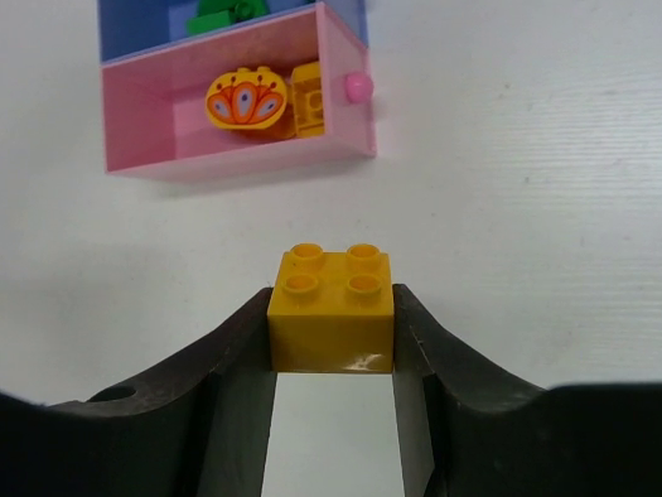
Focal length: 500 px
Has the pink tray located at (149, 135) got more than 20 inches of space between it and the camera? (yes/no)
no
Depth reading at the yellow brick located at (332, 312)? [inches] A rough figure will do. Digits only.
5
how far apart the pink tray located at (149, 135) and the yellow brick located at (332, 312)
[inches] A rough figure will do. Digits only.
12
